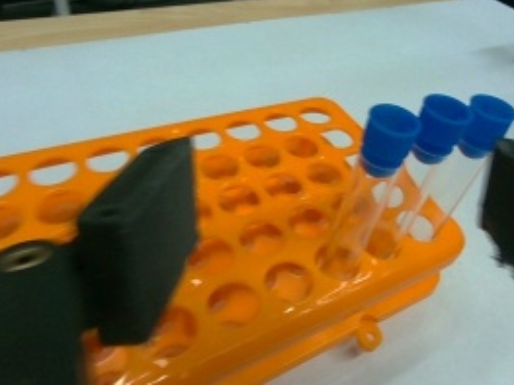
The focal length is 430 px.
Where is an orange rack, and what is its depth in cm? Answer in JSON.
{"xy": [258, 311], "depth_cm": 14.9}
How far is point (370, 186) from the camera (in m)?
0.139
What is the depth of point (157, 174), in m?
0.079
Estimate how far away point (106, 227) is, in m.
0.064
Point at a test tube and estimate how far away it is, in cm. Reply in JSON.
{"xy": [391, 129], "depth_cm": 13.0}
